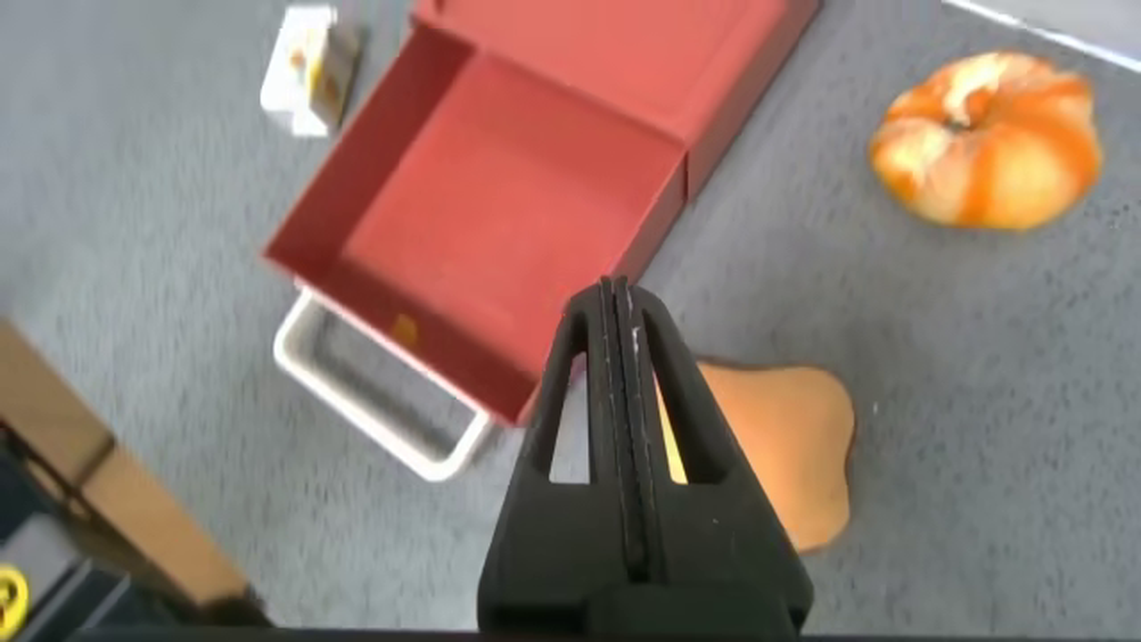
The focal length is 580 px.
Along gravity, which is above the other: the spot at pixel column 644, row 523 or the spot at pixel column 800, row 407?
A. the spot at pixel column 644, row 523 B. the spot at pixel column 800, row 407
A
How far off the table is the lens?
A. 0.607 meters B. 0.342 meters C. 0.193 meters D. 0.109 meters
B
